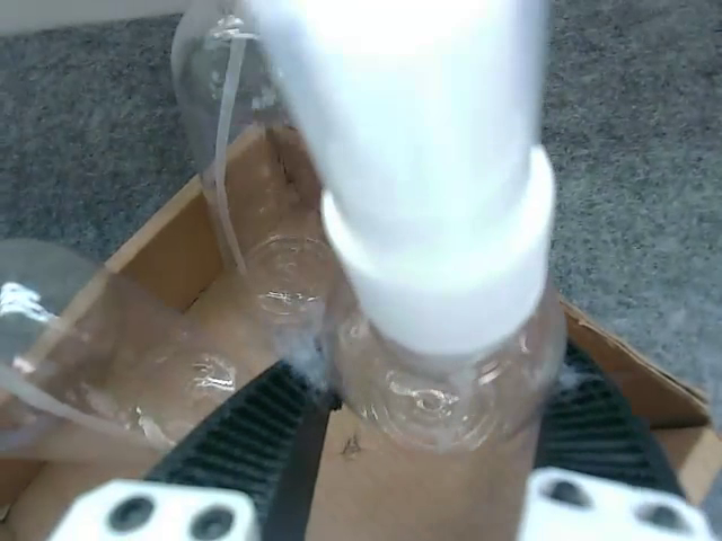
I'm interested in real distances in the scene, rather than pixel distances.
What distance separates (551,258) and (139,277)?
134 millimetres

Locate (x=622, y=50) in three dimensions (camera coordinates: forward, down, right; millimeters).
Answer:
(203, -87, 104)

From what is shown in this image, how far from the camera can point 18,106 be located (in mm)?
237

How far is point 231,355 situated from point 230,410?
3.03 inches

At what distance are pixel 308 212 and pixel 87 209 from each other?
0.095m

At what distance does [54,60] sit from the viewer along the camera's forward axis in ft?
0.804

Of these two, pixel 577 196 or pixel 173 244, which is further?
pixel 577 196

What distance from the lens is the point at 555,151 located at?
0.190 m

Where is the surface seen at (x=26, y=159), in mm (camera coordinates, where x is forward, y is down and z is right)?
(223, -48, -147)

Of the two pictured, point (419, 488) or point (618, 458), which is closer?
point (618, 458)

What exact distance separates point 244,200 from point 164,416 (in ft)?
0.249

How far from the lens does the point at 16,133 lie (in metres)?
0.230

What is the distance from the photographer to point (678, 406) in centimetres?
11.9

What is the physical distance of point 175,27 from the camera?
0.800 ft

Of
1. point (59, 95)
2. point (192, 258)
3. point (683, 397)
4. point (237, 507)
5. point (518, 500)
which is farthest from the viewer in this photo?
point (59, 95)

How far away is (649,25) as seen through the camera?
20.5 cm

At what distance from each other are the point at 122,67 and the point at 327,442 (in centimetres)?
19.5

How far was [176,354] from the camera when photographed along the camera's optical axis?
0.562 ft

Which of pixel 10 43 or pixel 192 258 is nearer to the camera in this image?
pixel 192 258

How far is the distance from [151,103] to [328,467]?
0.564ft

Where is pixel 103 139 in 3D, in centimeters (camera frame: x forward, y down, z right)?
(22.1, -5.7, -11.2)

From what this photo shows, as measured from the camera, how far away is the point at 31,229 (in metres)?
0.209

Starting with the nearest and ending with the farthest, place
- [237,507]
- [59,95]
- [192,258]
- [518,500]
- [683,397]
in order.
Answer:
[237,507], [683,397], [518,500], [192,258], [59,95]
